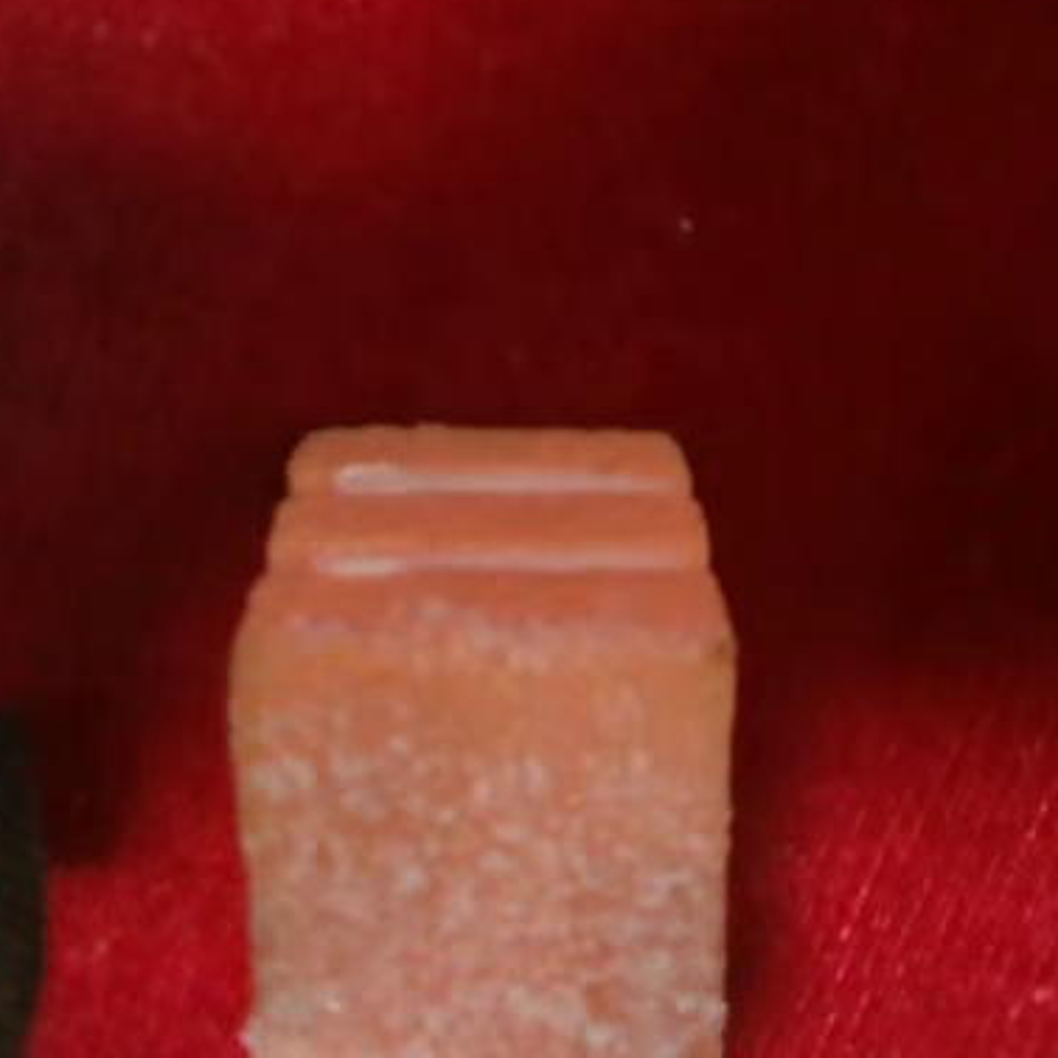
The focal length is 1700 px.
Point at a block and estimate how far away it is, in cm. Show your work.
Position in the image: (484, 672)
Opposite edges: (234, 743), (728, 743)
Size in the image = 728 - 234 = 494 px
Actual size ≈ 2.8 cm
Distance = focal length * actual size / size in the image = 1700 * 2.8 / 494 = 9.6 cm
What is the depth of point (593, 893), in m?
0.10
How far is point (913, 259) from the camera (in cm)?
11.9
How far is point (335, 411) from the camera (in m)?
0.12
